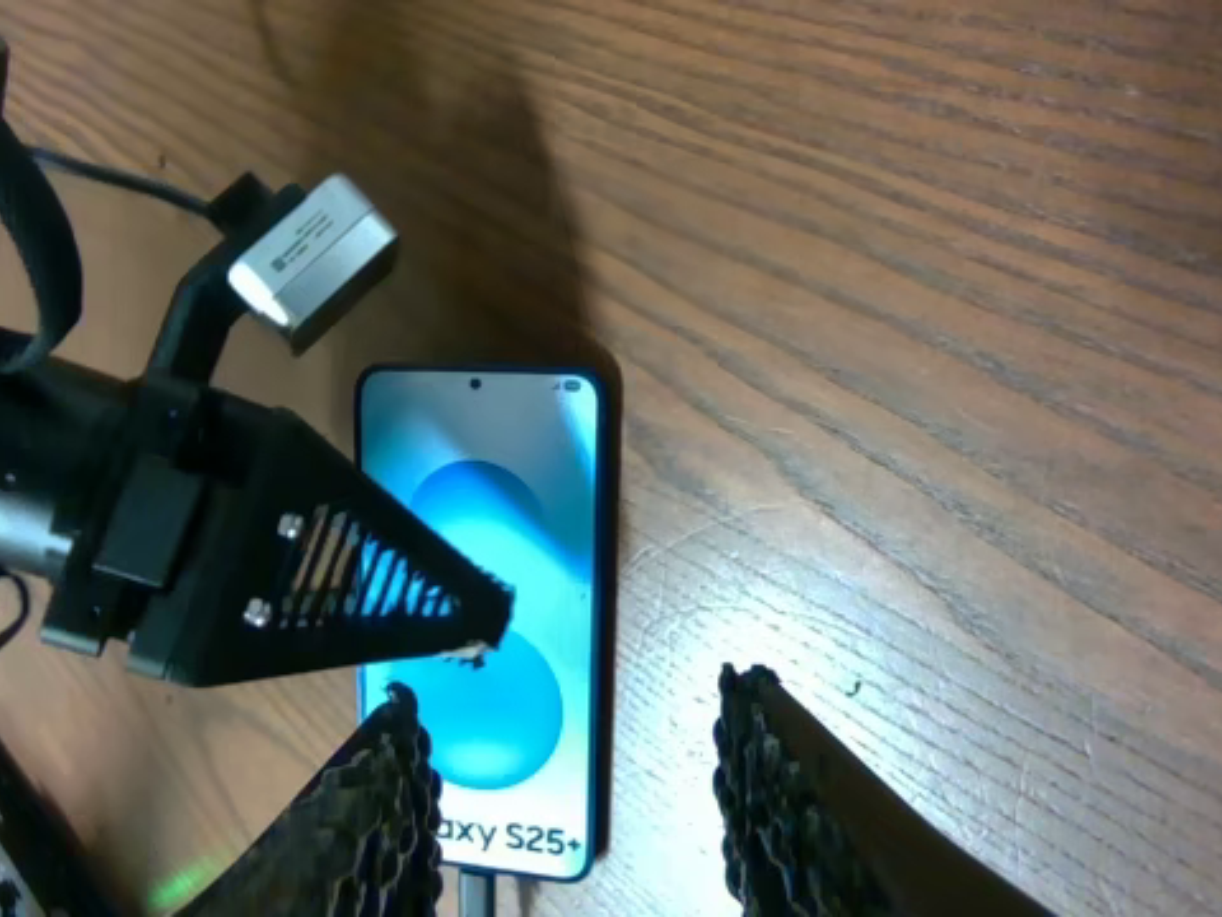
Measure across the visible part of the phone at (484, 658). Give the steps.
Physical size ≈ 16.3 cm
Edge pixels: (484, 370), (484, 867)
Size in pixels = 867 − 370 = 497 px
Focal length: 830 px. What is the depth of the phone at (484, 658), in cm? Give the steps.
Distance from the camera = focal length × physical size ÷ size in pixels = 830 × 16.3 ÷ 497 = 27.2 cm
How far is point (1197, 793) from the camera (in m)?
0.164
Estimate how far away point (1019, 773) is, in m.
0.183
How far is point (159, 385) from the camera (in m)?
0.183
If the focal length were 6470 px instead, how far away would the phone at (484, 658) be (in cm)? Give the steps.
Distance from the camera = focal length × physical size ÷ size in pixels = 6470 × 16.3 ÷ 497 = 212.2 cm
